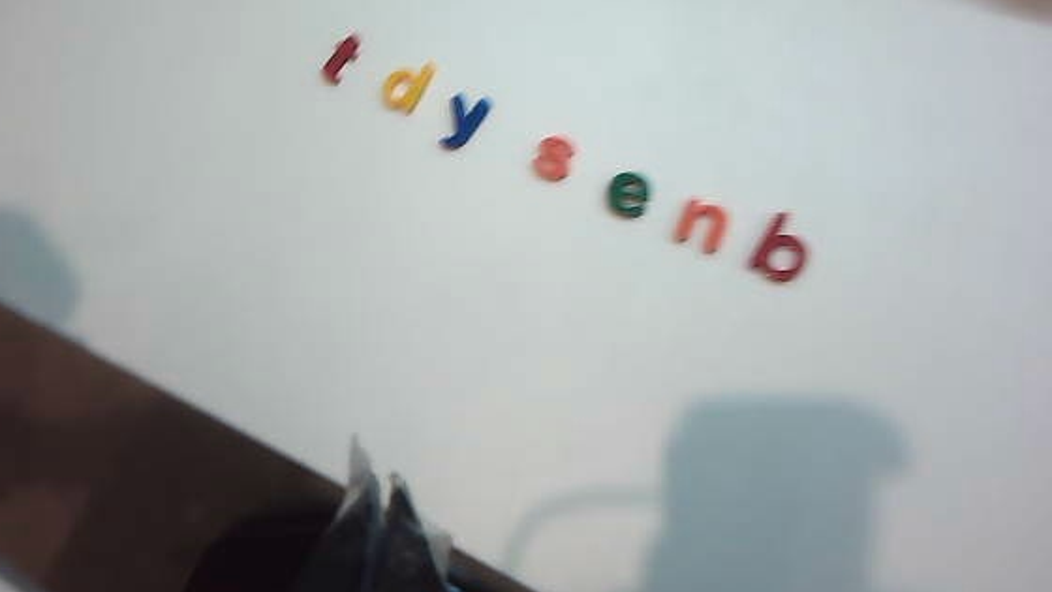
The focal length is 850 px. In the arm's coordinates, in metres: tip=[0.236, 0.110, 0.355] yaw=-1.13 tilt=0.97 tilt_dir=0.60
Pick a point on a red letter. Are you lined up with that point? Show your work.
Red letter: pixel (774, 241)
Spot straight below the gripper: (600, 535)
Offset right in the picture ~ 0.090 m
Offset up in the picture ~ 0.134 m
Picture right, in the arm's axes = (cos(yaw), sin(yaw)) = (cos(-1.13), sin(-1.13)) = (0.427, -0.904)
Picture up, in the arm's axes = (-sin(yaw), cos(yaw)) = (0.904, 0.427)
Move = offset right * picture right + offset up * picture up = 0.090 * (0.427, -0.904) + 0.134 * (0.904, 0.427) = (0.160, -0.024) m
New position = tip + move = (0.236, 0.110) + (0.160, -0.024) = (0.396, 0.086) m
Length of the move = sqrt(0.160**2 + (-0.024)**2) = 0.162 m
Lined up (within 0.02 m)? 0.162 >= 0.02, so no
